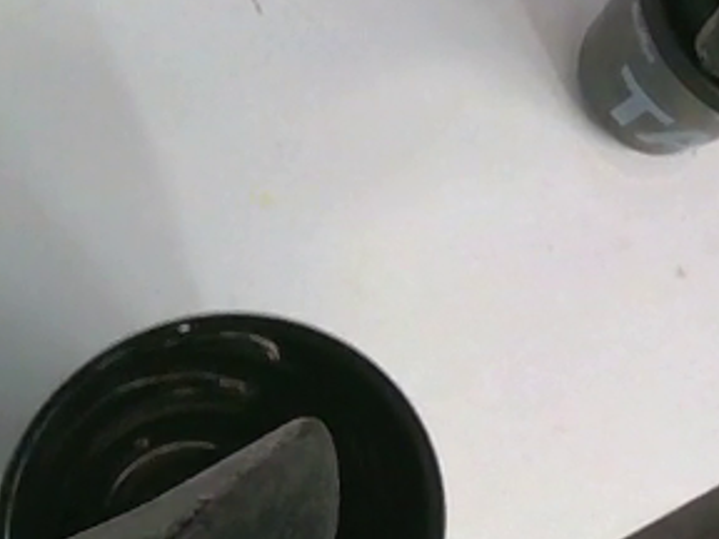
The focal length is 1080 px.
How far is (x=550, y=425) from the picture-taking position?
407 millimetres

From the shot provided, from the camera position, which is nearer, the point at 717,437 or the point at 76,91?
the point at 76,91

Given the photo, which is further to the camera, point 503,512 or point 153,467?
point 503,512

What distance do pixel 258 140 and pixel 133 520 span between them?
0.296 m

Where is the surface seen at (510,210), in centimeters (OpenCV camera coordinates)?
(5.9, -2.3, 42.0)

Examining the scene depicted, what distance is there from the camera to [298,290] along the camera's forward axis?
39.3 cm

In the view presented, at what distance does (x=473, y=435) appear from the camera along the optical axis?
39.9 cm

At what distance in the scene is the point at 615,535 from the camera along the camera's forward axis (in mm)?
406

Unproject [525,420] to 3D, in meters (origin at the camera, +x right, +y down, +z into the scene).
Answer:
(0.063, 0.057, 0.405)

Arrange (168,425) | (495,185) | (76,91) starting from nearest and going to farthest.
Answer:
(168,425) < (76,91) < (495,185)

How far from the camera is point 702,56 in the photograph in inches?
13.27

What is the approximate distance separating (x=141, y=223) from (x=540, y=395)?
6.03 inches

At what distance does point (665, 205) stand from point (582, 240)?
0.144ft

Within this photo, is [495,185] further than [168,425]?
Yes

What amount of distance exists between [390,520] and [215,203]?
0.173 metres

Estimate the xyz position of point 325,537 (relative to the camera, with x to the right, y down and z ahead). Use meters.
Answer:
(-0.004, 0.036, 0.148)

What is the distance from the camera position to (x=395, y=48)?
16.58 inches

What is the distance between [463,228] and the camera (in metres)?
0.414

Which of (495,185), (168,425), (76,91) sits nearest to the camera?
(168,425)

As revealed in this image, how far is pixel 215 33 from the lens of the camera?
404 millimetres

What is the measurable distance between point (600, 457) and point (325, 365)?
198 millimetres

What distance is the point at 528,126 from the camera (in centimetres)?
43.0

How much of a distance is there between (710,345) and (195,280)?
20.5 centimetres
